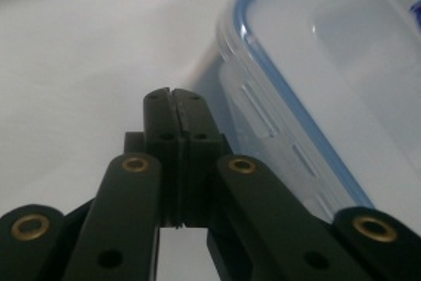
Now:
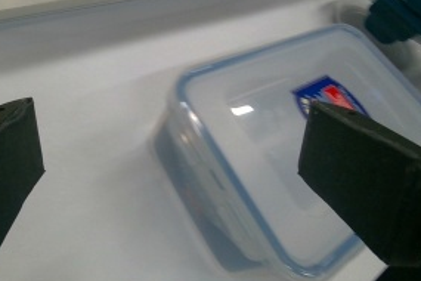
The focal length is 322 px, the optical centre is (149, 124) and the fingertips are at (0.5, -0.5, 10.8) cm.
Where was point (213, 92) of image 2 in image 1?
[291, 15]
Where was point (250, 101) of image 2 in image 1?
[348, 27]
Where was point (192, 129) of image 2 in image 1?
[260, 81]
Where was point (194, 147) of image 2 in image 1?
[264, 108]
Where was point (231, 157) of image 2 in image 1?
[321, 118]
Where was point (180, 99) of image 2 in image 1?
[240, 31]
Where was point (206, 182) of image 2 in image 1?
[285, 163]
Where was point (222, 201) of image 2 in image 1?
[311, 191]
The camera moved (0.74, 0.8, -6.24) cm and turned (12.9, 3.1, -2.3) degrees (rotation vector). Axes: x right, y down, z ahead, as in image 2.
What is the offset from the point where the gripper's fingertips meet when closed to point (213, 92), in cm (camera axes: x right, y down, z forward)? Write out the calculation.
Match in image 1: (291, 15)
Lens distortion: small
With the camera's turn undone = (291, 15) rotated by (-12.9, -3.1, 2.3) degrees = (267, 98)
Disparity in x = 267 − 213 = 54 px
Pixels from centre = 267 − 149 = 118 px
Depth = (focal length × move right − pixels from centre × move ahead) ÷ disparity = (322 × 0.74 − 118 × (-6.24)) ÷ 54 = (238.28 − (-736.32)) ÷ 54 = 974.6 ÷ 54 = 18.0 cm
Right of the camera = (x − centre x) × depth ÷ focal length = (213 − 149) × 18.0 ÷ 322 = 3.6 cm
Down from the camera = (y − centre y) × depth ÷ focal length = (92 − 124) × 18.0 ÷ 322 = -1.8 cm
Offset = (right, down, depth) − fingertips = (3.6, -1.8, 18.0) − (0.5, -0.5, 10.8) = (3.1, -1.3, 7.2) cm
Is that point where the fingertips would close? no
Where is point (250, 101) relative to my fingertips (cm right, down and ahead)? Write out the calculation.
Match in image 1: (348, 27)
Lens distortion: small
With the camera's turn undone = (348, 27) rotated by (-12.9, -3.1, 2.3) degrees = (320, 111)
Disparity in x = 320 − 250 = 70 px
Pixels from centre = 320 − 149 = 171 px
Depth = (focal length × move right − pixels from centre × move ahead) ÷ disparity = (322 × 0.74 − 171 × (-6.24)) ÷ 70 = (238.28 − (-1067.04)) ÷ 70 = 1305.32 ÷ 70 = 18.6 cm
Right of the camera = (x − centre x) × depth ÷ focal length = (250 − 149) × 18.6 ÷ 322 = 5.8 cm
Down from the camera = (y − centre y) × depth ÷ focal length = (101 − 124) × 18.6 ÷ 322 = -1.3 cm
Offset = (right, down, depth) − fingertips = (5.8, -1.3, 18.6) − (0.5, -0.5, 10.8) = (5.3, -0.8, 7.8) cm
Is that point where the fingertips would close? no
